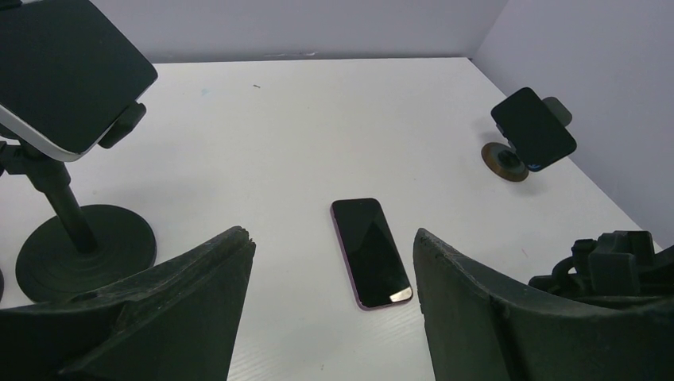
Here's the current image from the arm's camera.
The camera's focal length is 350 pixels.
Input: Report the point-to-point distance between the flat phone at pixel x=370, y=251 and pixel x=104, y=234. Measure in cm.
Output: 28.8
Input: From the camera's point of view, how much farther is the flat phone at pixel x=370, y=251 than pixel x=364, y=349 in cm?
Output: 6.8
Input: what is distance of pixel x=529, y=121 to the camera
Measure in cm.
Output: 55.7
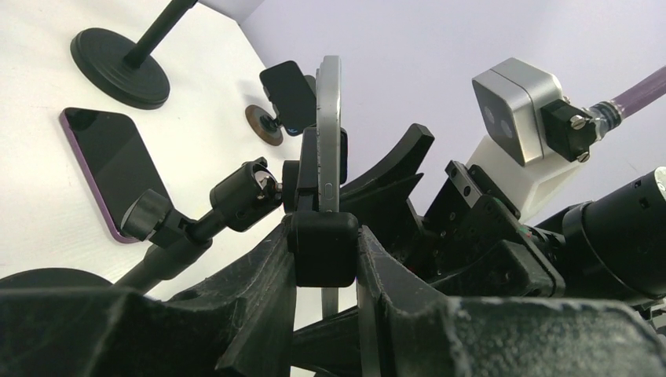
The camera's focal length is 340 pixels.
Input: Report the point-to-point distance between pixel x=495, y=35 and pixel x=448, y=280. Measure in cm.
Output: 71.9
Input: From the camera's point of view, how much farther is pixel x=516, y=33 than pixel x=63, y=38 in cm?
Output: 31.4
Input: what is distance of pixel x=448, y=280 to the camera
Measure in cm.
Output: 15.3
